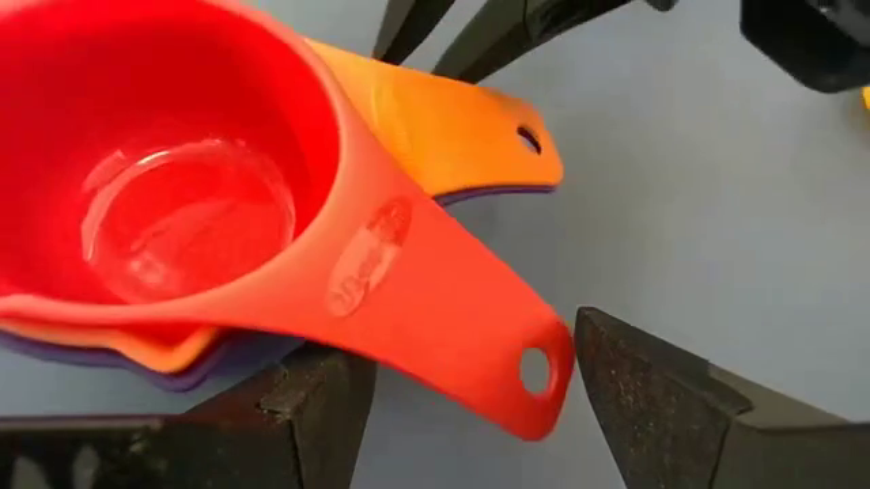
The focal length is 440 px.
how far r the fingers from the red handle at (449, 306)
Approx. 29 millimetres
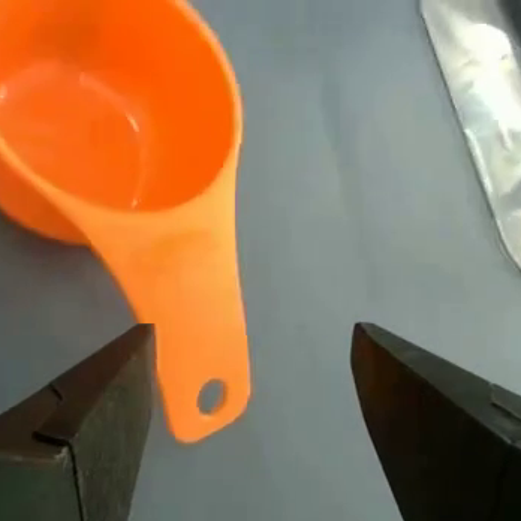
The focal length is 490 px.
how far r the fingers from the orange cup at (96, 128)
Approx. 122 millimetres
